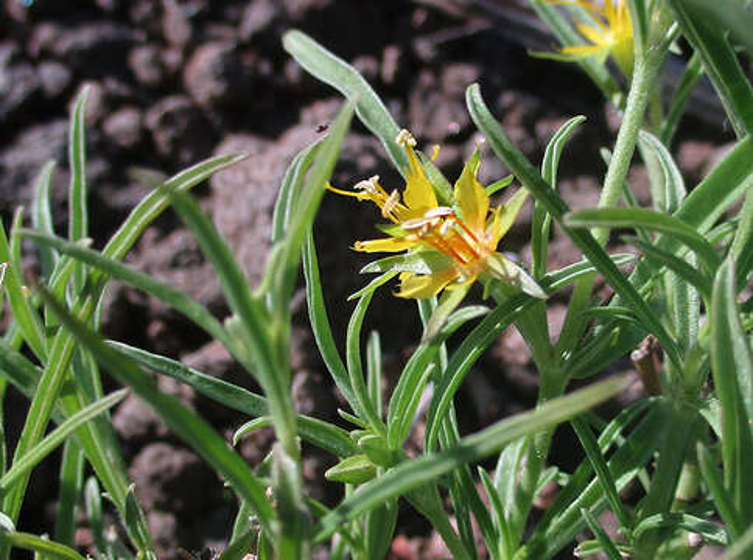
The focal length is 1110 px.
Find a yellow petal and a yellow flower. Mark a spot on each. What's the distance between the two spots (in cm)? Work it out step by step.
Yellow petal: at (472, 199), depth ≈ 10.2 cm
Yellow flower: at (444, 229), depth ≈ 9.8 cm
Offset across the image ≈ 0.4 cm
Depth offset = 10.2 - 9.8 = 0.4 cm
Straight-line distance = sqrt(offset across the image^2 + depth offset^2) = sqrt(0.4^2 + 0.4^2) = 0.6 cm
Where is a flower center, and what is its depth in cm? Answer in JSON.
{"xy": [450, 237], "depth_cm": 10.1}
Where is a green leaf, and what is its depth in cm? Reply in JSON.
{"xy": [465, 453], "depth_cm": 8.2}
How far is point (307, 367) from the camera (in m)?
0.160
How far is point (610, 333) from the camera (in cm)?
10.9
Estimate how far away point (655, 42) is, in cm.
11.1
